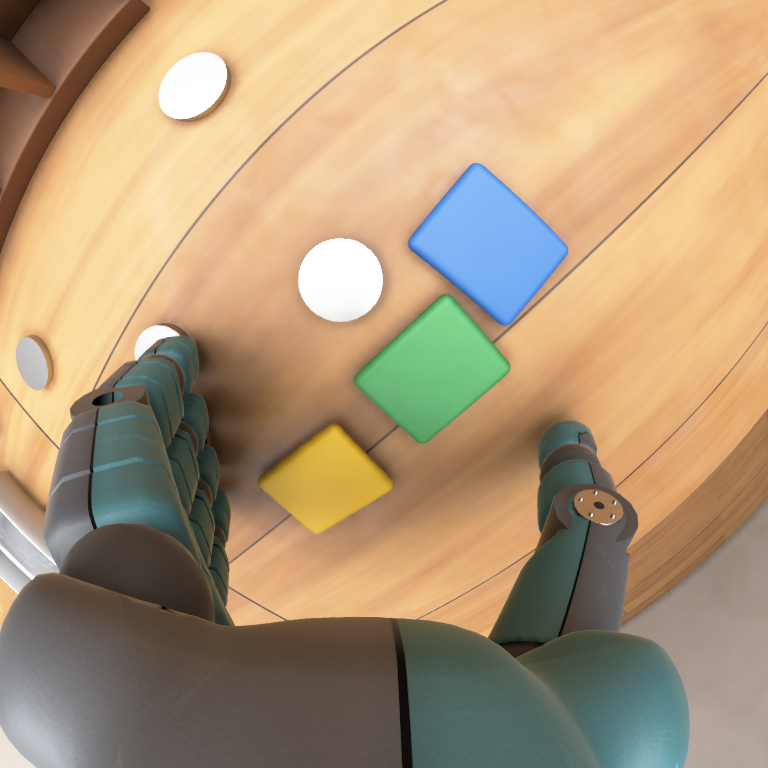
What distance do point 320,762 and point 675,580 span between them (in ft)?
8.425

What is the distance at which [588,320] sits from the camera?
16.7cm

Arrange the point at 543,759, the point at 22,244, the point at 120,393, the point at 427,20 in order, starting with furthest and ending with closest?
the point at 22,244, the point at 427,20, the point at 120,393, the point at 543,759

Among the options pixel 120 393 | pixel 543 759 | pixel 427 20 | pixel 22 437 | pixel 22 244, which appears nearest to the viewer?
pixel 543 759

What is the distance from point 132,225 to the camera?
14.4 cm

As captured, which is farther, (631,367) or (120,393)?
(631,367)

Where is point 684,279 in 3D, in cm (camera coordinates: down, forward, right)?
(-5.9, 15.8, 17.0)

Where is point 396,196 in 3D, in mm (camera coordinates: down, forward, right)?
(-80, 146, 5)

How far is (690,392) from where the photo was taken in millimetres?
185

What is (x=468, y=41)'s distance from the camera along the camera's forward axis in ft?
0.382

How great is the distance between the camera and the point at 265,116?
5.11 inches

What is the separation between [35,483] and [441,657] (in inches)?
13.69

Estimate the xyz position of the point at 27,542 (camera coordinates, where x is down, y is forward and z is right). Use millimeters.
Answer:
(162, 232, -365)

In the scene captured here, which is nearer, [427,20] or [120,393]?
[120,393]

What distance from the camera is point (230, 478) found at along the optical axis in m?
0.198

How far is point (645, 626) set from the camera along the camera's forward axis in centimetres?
151.8

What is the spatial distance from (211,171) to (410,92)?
95 millimetres

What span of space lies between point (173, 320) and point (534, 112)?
0.199 meters

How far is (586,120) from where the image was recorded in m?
0.129

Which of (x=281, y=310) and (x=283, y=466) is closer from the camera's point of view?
(x=281, y=310)

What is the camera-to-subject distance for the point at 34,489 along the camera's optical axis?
0.681 feet

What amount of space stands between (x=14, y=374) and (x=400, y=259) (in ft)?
0.887

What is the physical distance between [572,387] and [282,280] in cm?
15.5
